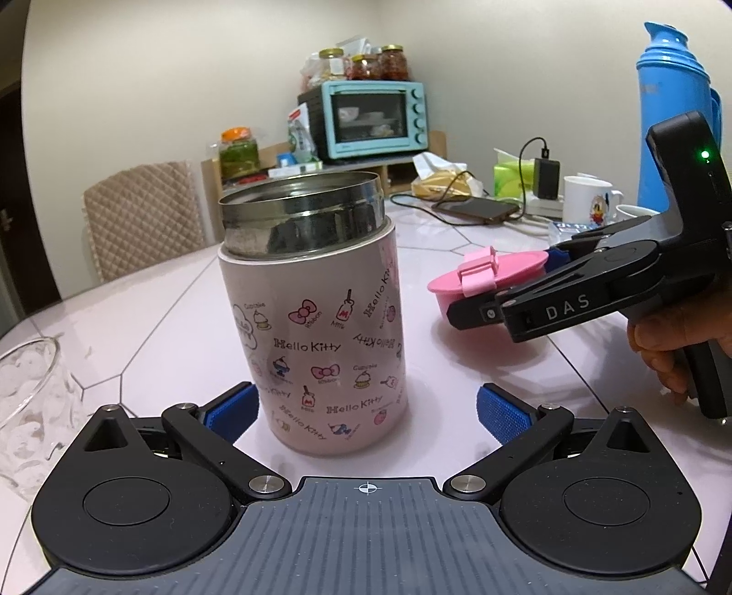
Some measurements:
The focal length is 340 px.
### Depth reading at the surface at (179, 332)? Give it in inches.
11.6 inches

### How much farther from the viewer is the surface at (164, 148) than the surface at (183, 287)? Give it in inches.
23.9 inches

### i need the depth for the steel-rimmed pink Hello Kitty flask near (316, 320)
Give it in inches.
5.2 inches

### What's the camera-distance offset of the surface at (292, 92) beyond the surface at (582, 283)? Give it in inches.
41.2 inches

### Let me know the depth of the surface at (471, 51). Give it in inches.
36.4 inches

